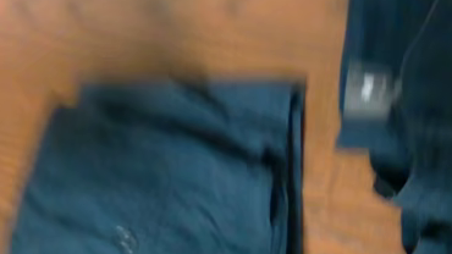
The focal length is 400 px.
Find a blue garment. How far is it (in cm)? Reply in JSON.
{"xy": [161, 208], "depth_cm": 32.1}
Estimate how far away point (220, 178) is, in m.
0.309
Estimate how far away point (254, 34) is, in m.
0.365
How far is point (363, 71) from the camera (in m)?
0.276
